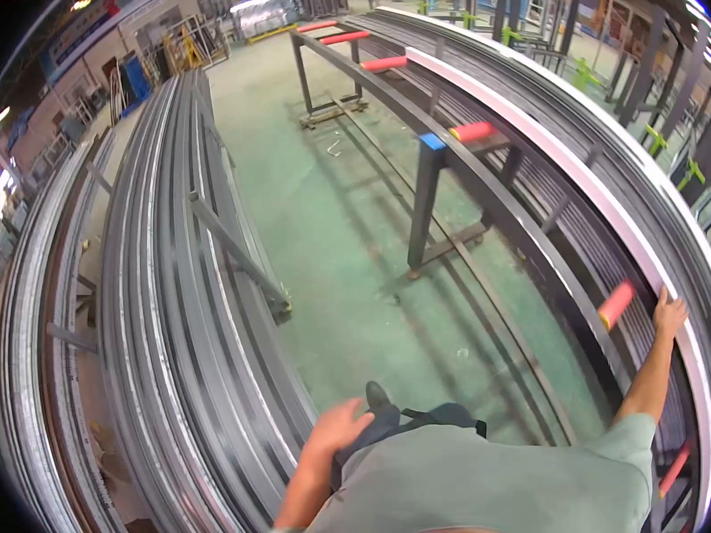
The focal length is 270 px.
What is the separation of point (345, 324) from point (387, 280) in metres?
0.35

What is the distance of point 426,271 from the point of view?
5.118 feet

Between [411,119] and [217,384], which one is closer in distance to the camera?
[217,384]

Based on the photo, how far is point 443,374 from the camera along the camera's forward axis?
1.26 metres

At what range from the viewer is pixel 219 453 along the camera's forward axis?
617 millimetres

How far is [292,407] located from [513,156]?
1383mm

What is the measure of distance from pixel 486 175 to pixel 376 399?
3.628 ft

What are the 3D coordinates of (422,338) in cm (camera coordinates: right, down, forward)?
(35.1, 38.1, 138.3)

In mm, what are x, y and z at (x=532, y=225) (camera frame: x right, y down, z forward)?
(437, -103, 573)

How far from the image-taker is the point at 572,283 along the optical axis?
495 millimetres

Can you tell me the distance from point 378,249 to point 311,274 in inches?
17.19

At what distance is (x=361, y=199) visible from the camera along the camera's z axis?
1.87 m

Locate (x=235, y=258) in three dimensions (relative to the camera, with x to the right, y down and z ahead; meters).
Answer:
(-0.449, -0.029, 0.951)

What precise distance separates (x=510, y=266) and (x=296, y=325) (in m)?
1.36

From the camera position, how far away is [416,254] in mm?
1303

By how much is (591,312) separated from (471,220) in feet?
4.41

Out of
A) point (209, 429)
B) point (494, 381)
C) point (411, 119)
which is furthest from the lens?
point (494, 381)

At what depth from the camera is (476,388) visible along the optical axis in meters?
1.19

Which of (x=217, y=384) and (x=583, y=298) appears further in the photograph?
(x=217, y=384)

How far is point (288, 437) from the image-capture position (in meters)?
0.68

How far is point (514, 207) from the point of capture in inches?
23.63

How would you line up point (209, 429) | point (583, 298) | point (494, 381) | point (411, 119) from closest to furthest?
point (583, 298) → point (209, 429) → point (411, 119) → point (494, 381)

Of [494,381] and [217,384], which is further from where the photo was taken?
[494,381]
